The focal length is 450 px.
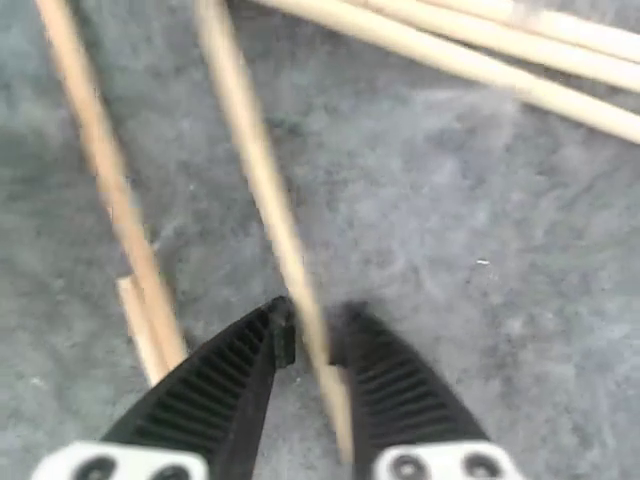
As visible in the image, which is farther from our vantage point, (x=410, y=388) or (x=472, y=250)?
(x=472, y=250)

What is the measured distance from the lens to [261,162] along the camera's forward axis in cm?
11.3

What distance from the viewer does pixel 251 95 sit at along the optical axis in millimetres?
109

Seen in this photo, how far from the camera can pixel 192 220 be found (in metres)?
0.115

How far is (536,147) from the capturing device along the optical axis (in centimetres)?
11.5

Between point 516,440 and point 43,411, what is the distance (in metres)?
0.134

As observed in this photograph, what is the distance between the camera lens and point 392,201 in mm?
116

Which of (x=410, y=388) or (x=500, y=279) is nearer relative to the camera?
(x=410, y=388)

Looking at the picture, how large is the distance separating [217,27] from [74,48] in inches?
1.32

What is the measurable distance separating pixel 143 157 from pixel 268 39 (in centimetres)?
4.2

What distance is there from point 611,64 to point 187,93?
0.343 feet

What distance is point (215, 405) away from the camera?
0.091 metres

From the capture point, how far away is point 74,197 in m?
0.112

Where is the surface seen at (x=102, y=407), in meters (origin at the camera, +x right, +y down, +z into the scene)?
(-0.062, 0.046, 0.124)

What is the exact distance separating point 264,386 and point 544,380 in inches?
3.13

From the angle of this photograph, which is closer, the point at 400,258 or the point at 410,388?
the point at 410,388

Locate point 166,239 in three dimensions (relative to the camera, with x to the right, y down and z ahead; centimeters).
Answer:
(-4.2, 0.0, 11.6)

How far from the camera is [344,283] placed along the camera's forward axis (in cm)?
12.0

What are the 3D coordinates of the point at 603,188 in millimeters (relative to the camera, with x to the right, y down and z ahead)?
(71, -14, 118)

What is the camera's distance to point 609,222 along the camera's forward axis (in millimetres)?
119

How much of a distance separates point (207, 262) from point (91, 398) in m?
0.050
